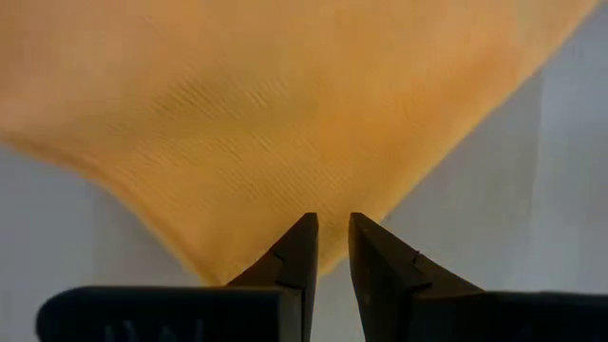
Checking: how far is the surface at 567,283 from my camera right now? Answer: 14.9 centimetres or so.
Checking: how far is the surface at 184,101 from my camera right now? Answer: 11.2 centimetres or so.
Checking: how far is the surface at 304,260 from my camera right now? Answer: 6.8 centimetres or so.
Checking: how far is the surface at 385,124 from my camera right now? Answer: 12.6 centimetres or so.
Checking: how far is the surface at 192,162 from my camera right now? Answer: 11.4 centimetres or so.
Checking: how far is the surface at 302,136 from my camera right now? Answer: 12.0 centimetres or so.
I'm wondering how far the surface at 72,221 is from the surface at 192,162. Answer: I get 4.7 centimetres.
